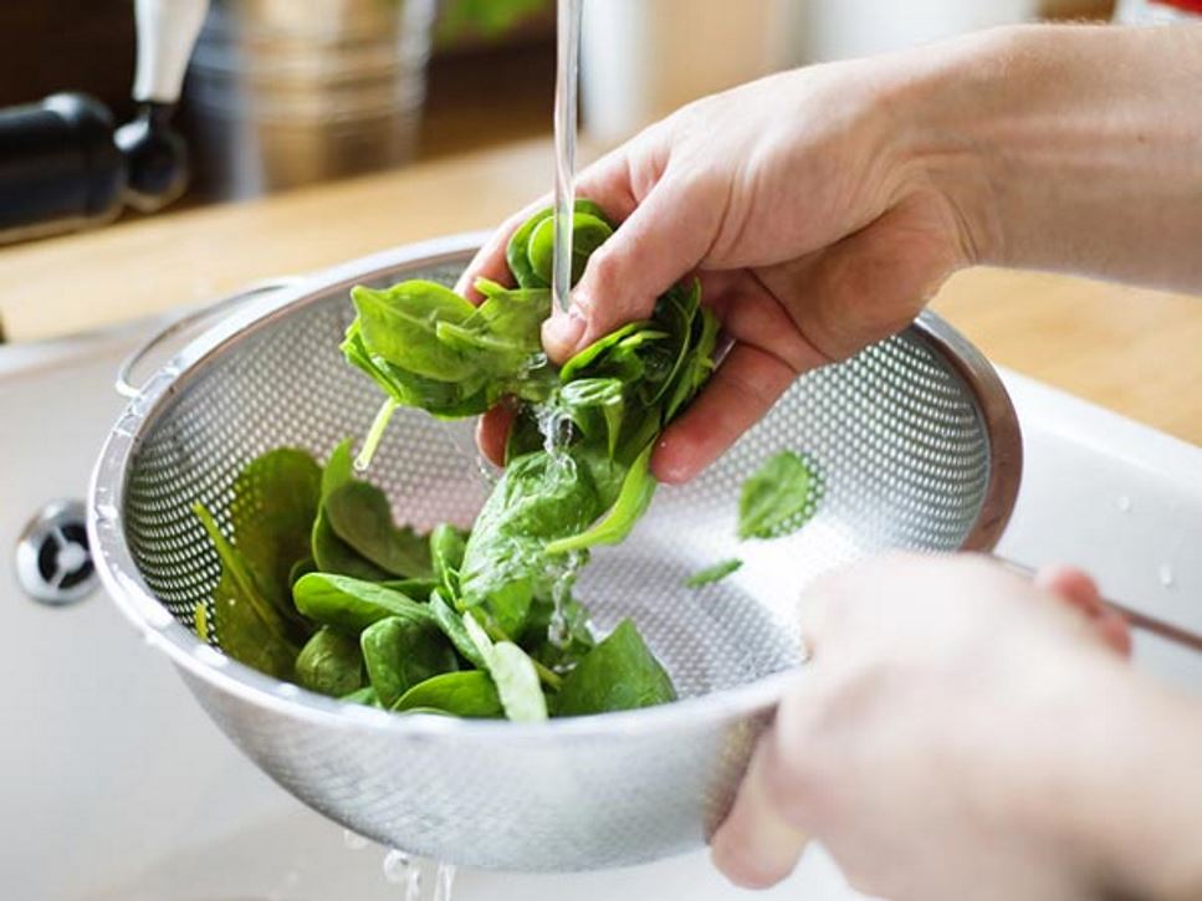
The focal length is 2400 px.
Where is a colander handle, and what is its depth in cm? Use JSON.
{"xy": [193, 326], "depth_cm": 76.4}
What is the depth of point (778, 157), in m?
0.649
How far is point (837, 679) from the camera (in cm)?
51.7
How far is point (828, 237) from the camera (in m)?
0.674
